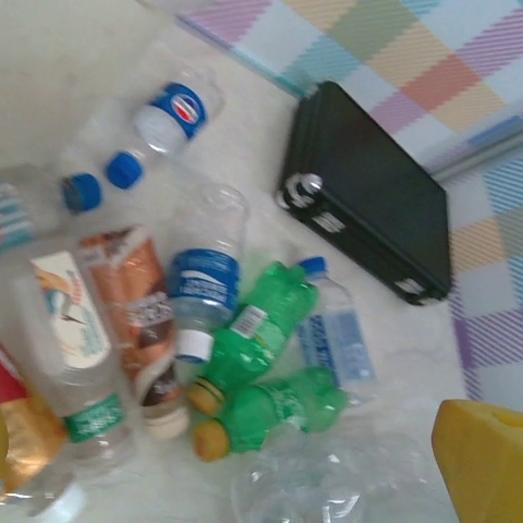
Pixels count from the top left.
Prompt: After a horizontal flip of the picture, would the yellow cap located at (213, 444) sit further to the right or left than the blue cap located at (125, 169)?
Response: Left.

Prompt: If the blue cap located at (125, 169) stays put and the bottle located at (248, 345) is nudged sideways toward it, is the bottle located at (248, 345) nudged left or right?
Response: Left.

